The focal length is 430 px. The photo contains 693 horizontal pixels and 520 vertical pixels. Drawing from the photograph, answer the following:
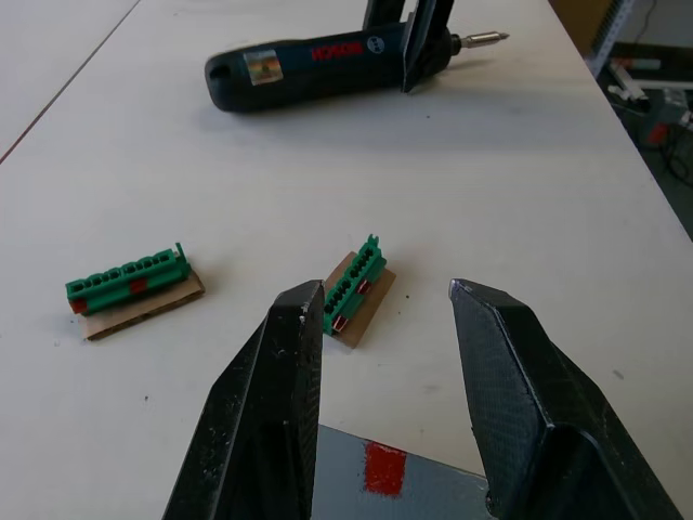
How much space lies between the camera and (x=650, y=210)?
0.249 m

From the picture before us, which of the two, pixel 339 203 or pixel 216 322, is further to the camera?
pixel 339 203

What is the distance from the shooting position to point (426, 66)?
29.5 centimetres

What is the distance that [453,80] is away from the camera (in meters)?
0.328

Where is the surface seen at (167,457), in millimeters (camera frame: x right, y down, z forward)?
(-64, 71, 150)

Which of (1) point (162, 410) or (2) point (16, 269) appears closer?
(1) point (162, 410)

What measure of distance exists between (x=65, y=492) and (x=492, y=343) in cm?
15.1

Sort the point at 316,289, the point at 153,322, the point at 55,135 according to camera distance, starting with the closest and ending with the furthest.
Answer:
the point at 316,289, the point at 153,322, the point at 55,135

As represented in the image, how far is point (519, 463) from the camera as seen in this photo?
0.213ft

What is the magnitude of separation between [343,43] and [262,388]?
267 millimetres

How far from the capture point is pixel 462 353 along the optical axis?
3.97 inches

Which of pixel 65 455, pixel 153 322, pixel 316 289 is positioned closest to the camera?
pixel 316 289

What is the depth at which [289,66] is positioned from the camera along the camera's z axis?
27.0cm

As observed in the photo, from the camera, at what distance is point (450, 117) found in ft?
0.972

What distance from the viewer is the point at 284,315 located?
3.03 inches

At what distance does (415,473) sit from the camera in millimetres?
101

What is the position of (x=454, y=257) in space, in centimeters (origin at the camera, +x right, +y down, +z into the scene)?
(5.5, 0.0, 21.7)

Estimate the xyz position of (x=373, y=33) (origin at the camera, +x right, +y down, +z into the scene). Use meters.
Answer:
(0.018, -0.149, 0.283)

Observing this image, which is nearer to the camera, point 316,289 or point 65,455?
point 316,289

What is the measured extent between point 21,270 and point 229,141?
0.429ft

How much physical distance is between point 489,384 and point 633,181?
0.834 feet

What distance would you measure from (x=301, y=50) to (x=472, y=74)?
14.5 centimetres

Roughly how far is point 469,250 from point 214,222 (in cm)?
13.2
